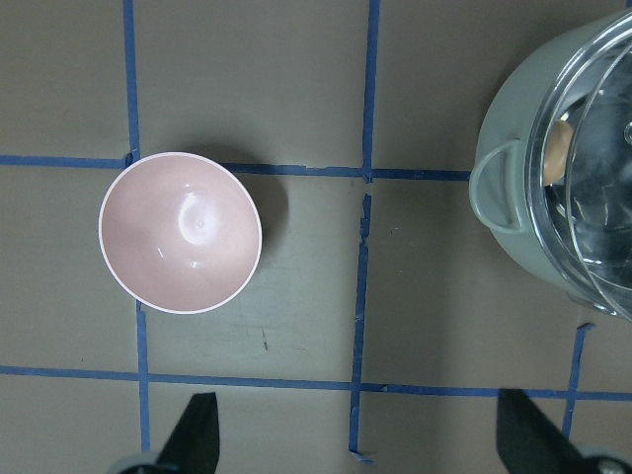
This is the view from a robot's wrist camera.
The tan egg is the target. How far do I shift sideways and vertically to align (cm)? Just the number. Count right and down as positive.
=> [+18.7, -11.0]
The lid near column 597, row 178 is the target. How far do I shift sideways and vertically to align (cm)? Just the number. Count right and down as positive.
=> [+24.5, -8.3]
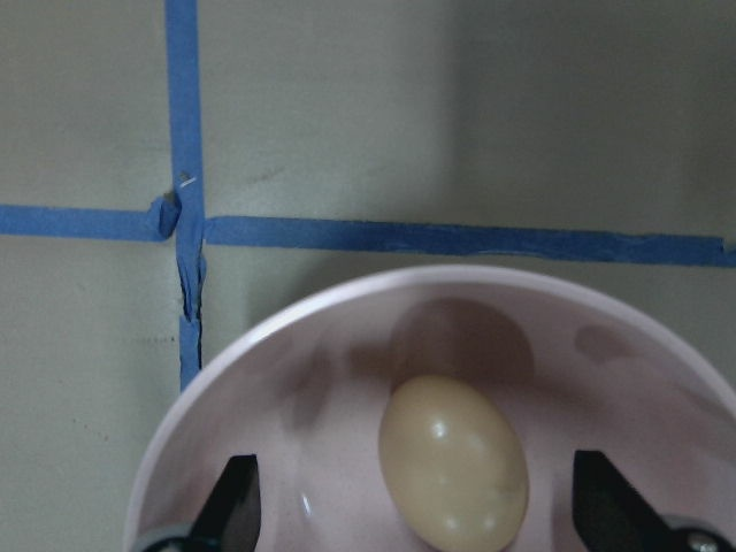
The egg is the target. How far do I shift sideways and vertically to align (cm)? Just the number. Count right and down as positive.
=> [+1.0, -0.8]
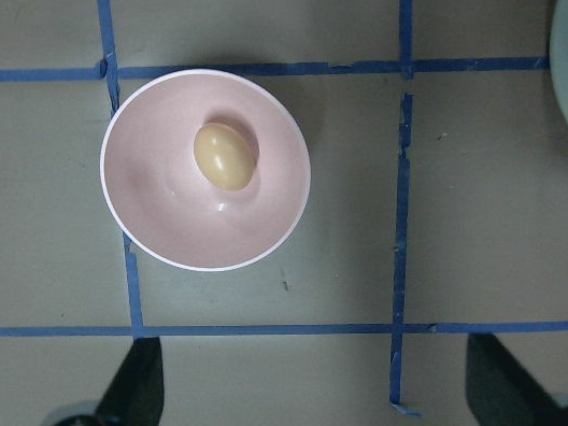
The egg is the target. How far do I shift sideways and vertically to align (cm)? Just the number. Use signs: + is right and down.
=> [-5.1, -3.9]
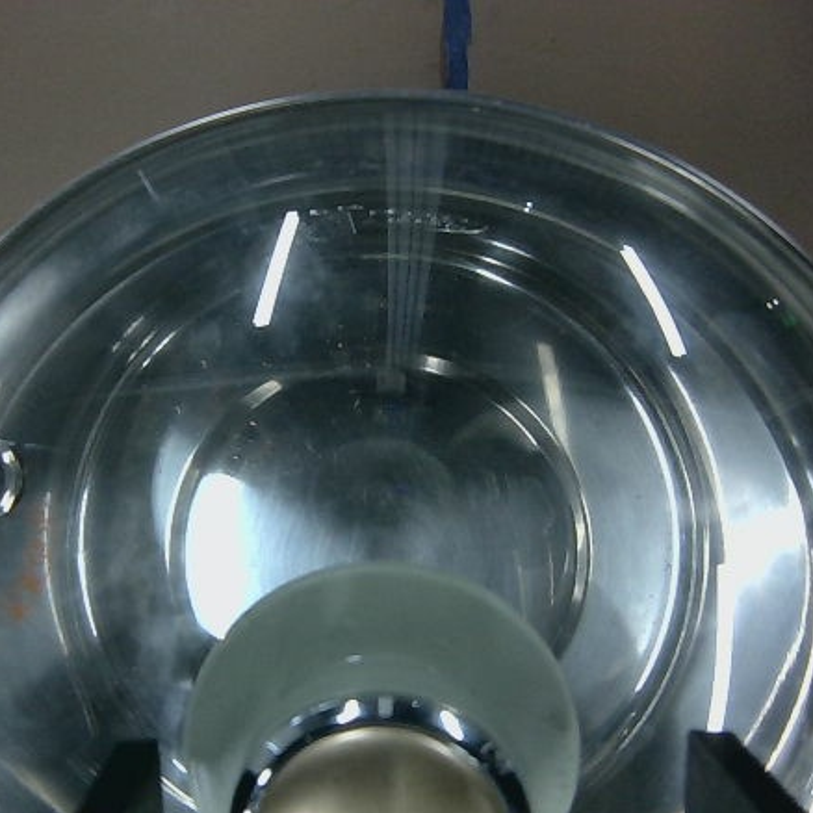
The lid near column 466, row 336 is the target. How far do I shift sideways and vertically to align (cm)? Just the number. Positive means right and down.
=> [+2.2, -7.8]
